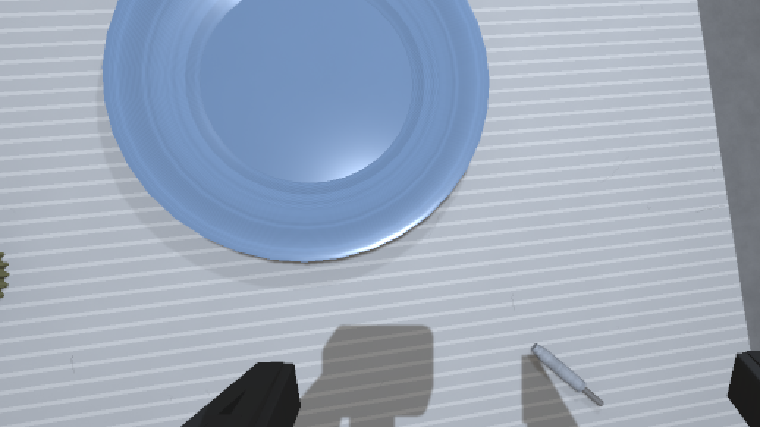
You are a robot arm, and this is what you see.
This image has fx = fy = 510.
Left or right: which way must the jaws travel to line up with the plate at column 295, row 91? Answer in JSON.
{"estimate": "left"}
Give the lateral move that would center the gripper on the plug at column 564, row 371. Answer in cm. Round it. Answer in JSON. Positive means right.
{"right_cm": 6}
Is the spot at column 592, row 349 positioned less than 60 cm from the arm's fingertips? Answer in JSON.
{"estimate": true}
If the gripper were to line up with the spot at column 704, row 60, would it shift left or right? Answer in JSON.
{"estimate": "right"}
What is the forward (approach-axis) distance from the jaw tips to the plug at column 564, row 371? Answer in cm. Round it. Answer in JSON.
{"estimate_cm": 19}
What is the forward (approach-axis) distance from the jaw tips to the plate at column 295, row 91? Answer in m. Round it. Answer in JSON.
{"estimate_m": 0.25}
